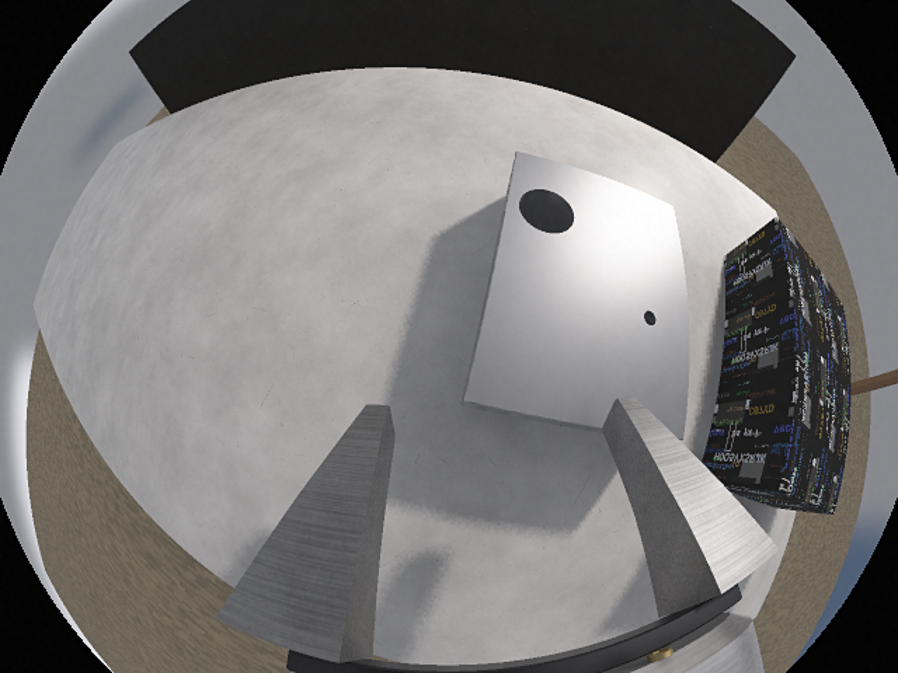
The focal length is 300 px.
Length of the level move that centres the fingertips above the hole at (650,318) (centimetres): 9
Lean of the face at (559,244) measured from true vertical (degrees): 90
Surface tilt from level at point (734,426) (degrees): 90
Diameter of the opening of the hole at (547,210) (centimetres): 3
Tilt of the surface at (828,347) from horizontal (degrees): 0
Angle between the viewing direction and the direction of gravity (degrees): 15
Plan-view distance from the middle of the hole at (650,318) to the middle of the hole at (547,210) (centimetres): 8
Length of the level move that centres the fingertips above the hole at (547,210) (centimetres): 11
